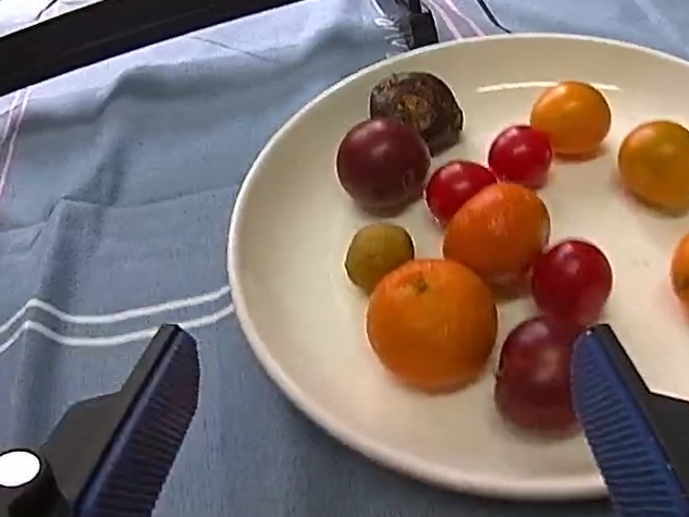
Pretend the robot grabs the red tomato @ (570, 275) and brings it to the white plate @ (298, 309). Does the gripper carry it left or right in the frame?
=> left
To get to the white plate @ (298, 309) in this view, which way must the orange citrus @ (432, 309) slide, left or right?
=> left
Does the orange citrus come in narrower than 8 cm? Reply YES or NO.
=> YES
